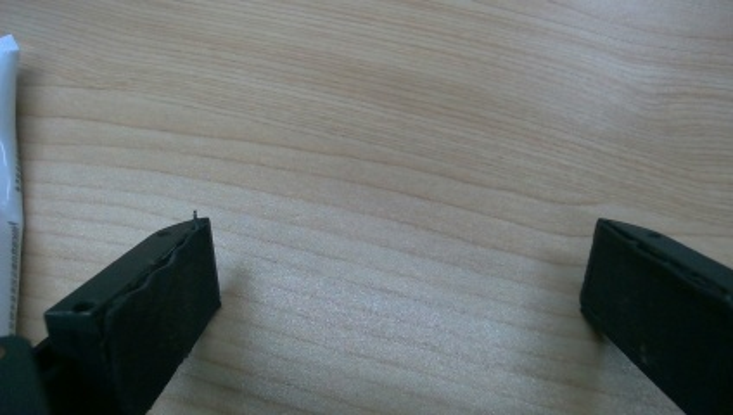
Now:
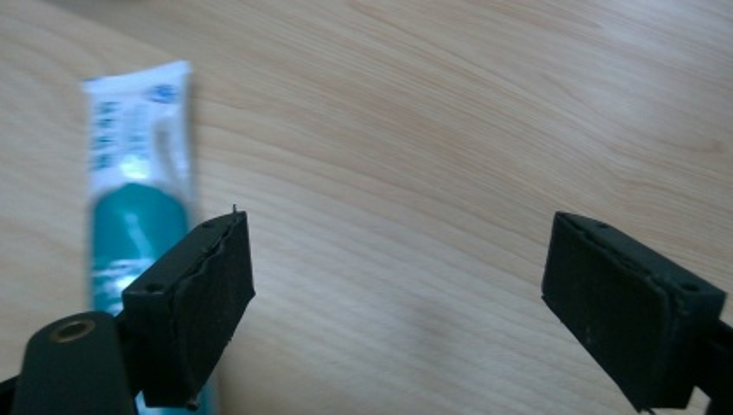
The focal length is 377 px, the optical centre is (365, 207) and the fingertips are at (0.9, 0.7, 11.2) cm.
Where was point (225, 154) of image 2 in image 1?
[72, 151]
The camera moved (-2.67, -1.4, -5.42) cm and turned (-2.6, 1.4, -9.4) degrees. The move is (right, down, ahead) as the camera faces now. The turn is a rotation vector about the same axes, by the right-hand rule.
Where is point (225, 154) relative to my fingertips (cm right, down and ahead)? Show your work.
Match in image 1: (72, 151)
Lens distortion: small
With the camera's turn undone = (72, 151) rotated by (2.6, -1.4, 9.4) degrees = (69, 83)
Parallax in x = 69 − 225 = -156 px
Pixels from centre = 69 − 365 = -296 px
Depth = (focal length × move right − pixels from centre × move ahead) / parallax = (377 × (-2.67) − (-296) × (-5.42)) / (-156) = (-1006.59 − 1604.32) / (-156) = -2610.91 / (-156) = 16.7 cm
Right of the camera = (x − centre x) × depth / focal length = (225 − 365) × 16.7 / 377 = -6.2 cm
Down from the camera = (y − centre y) × depth / focal length = (154 − 207) × 16.7 / 377 = -2.3 cm
Offset = (right, down, depth) − fingertips = (-6.2, -2.3, 16.7) − (0.9, 0.7, 11.2) = (-7.1, -3.0, 5.5) cm
Between the fingers? no
